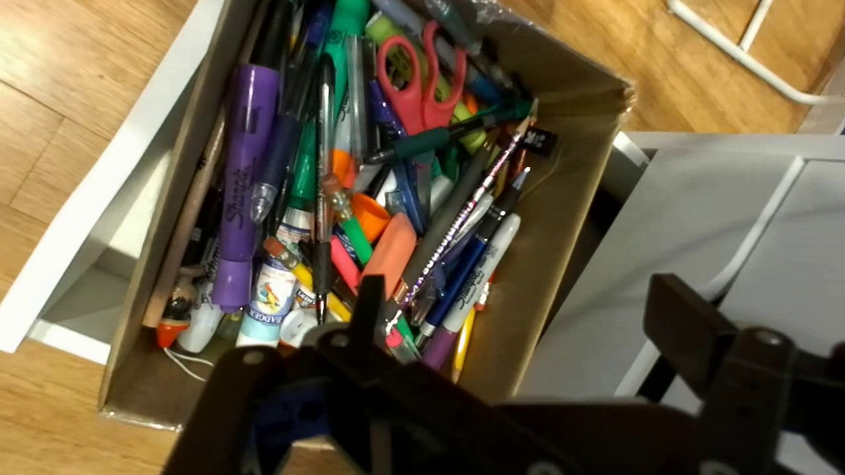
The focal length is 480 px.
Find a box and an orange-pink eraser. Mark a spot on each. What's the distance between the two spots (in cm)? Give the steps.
Box: pixel (148, 394), depth: about 22.0 cm
Orange-pink eraser: pixel (397, 243), depth: about 27.4 cm
Gap across the image: about 13.0 cm
Depth gap = 27.4 - 22.0 = 5.4 cm
Distance = sqrt(gap across the image^2 + depth gap^2) = sqrt(13.0^2 + 5.4^2) = 14.1 cm
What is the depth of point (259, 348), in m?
0.109
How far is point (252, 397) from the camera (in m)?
0.095
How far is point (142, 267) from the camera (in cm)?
19.6
